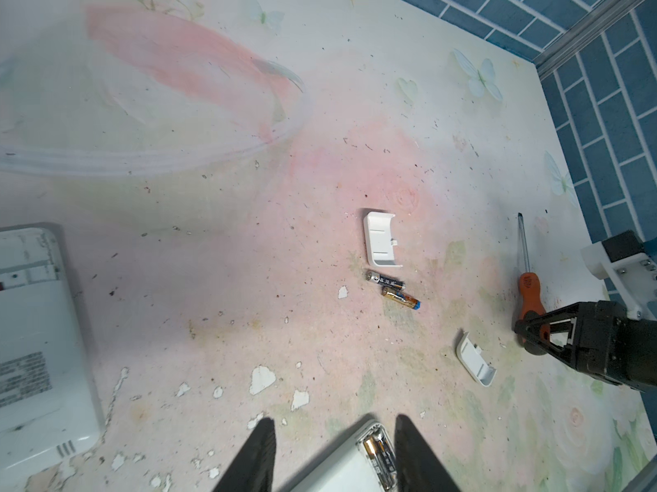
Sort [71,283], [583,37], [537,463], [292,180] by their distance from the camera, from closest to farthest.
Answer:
[71,283], [292,180], [537,463], [583,37]

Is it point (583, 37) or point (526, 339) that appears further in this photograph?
point (583, 37)

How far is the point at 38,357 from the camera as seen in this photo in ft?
0.499

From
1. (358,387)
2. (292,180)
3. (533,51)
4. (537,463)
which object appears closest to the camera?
(358,387)

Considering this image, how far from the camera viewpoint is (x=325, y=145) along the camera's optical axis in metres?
0.304

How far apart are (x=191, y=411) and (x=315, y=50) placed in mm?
361

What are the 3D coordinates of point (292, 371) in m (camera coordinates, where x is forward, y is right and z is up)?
(0.221, -0.030, -0.097)

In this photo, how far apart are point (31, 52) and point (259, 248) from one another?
205mm

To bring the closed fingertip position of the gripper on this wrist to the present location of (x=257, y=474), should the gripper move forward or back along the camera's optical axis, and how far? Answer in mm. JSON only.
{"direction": "back", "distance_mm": 22}

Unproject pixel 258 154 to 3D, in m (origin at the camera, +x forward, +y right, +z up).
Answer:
(0.267, -0.066, 0.079)

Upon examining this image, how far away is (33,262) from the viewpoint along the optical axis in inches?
6.64

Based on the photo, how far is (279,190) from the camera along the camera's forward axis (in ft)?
0.870

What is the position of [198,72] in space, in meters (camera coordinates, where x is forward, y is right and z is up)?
(0.265, -0.118, 0.146)

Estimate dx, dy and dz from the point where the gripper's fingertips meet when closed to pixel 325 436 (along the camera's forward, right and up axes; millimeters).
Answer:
(127, -2, -89)

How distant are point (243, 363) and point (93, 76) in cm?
23.8

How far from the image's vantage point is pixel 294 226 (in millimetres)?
260

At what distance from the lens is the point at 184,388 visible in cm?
18.9

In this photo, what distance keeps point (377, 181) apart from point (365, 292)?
0.405 ft

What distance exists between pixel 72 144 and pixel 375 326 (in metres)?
0.277

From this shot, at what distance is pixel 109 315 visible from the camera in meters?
0.184

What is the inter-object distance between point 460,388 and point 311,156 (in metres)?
0.282

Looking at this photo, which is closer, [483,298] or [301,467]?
[301,467]

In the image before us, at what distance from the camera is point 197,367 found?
7.69 inches

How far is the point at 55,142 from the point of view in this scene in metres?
0.202

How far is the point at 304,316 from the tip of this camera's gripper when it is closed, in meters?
0.151

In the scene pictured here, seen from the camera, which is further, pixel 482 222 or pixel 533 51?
pixel 533 51

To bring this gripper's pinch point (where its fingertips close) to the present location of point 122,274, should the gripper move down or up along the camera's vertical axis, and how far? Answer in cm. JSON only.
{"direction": "up", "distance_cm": 4.0}
